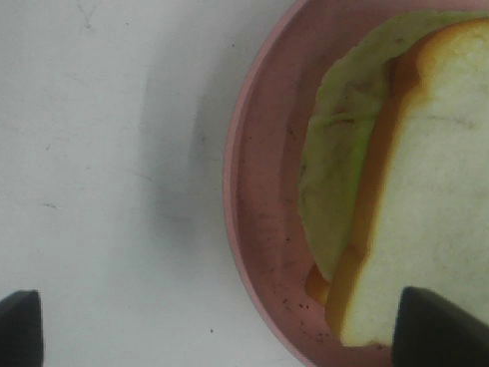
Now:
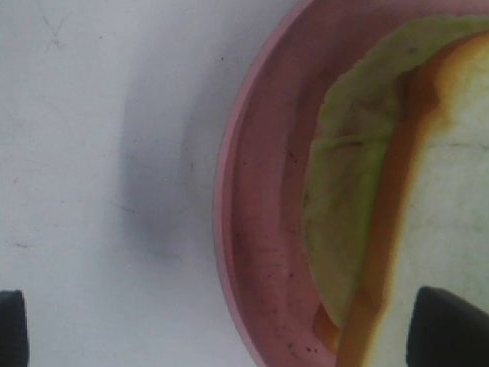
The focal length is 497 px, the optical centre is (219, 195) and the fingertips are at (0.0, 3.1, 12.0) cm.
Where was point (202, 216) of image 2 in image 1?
[211, 185]
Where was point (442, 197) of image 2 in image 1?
[420, 162]
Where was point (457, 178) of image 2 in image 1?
[433, 145]
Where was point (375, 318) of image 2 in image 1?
[360, 266]
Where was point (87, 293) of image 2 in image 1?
[107, 251]
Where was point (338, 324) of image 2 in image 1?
[328, 278]
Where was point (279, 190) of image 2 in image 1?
[280, 163]
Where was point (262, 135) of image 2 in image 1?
[267, 111]
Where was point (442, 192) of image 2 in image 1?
[420, 158]
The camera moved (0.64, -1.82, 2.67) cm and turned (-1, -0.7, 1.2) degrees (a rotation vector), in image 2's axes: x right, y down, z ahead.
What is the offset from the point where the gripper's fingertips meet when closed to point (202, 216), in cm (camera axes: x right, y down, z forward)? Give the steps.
In image 1: (211, 185)
Lens distortion: small
With the camera's turn undone = (211, 185) rotated by (1, 0.7, -1.2) degrees = (217, 176)
Parallax in y = 176 - 216 = -40 px
Pixels from centre = 176 - 195 = -19 px
Depth = (focal length * move down - pixels from centre * move ahead) / parallax = (497 * (-1.82) - (-19) * 2.67) / (-40) = (-904.54 - (-50.73)) / (-40) = -853.81 / (-40) = 21.3 cm
Right of the camera = (x - centre x) * depth / focal length = (202 - 219) * 21.3 / 497 = -0.7 cm
Down from the camera = (y - centre y) * depth / focal length = (216 - 195) * 21.3 / 497 = 0.9 cm
From the fingertips = (right, down, depth) - fingertips = (-0.7, 0.9, 21.3) - (0.0, 3.1, 12.0) = (-0.7, -2.2, 9.3) cm
Between the fingers? no
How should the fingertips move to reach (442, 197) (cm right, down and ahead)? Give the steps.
In image 1: (420, 162)
Lens distortion: small
With the camera's turn undone = (420, 162) rotated by (1, 0.7, -1.2) degrees = (427, 149)
Parallax in y = 149 - 197 = -48 px
Pixels from centre = 149 - 195 = -46 px
Depth = (focal length * move down - pixels from centre * move ahead) / parallax = (497 * (-1.82) - (-46) * 2.67) / (-48) = (-904.54 - (-122.82)) / (-48) = -781.72 / (-48) = 16.3 cm
Right of the camera = (x - centre x) * depth / focal length = (442 - 219) * 16.3 / 497 = 7.3 cm
Down from the camera = (y - centre y) * depth / focal length = (197 - 195) * 16.3 / 497 = 0.1 cm
From the fingertips = (right, down, depth) - fingertips = (7.3, 0.1, 16.3) - (0.0, 3.1, 12.0) = (7.3, -3.0, 4.3) cm
Between the fingers? no
